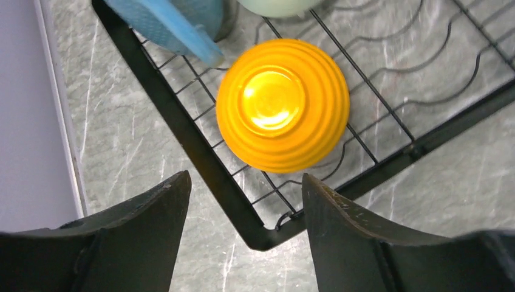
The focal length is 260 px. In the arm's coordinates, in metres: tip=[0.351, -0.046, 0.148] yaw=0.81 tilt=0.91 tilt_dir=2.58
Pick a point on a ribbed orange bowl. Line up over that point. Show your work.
Ribbed orange bowl: pixel (282, 104)
Going straight down, the gripper lands at: (274, 167)
Gap right in the picture ≈ 0.011 m
Gap up in the picture ≈ 0.051 m
Picture right, in the arm's axes = (cos(yaw), sin(yaw)) = (cos(0.81), sin(0.81)) = (0.689, 0.724)
Picture up, in the arm's axes = (-sin(yaw), cos(yaw)) = (-0.724, 0.689)
Move = gap right × picture right + gap up × picture up = 0.011 × (0.689, 0.724) + 0.051 × (-0.724, 0.689) = (-0.029, 0.043) m
Goal = tip + move = (0.351, -0.046) + (-0.029, 0.043) = (0.322, -0.003) m
Length of the move = √((-0.029)² + 0.043²) = 0.052 m
Lined up before moving (within 0.02 m)? 0.052 ≥ 0.02, so no
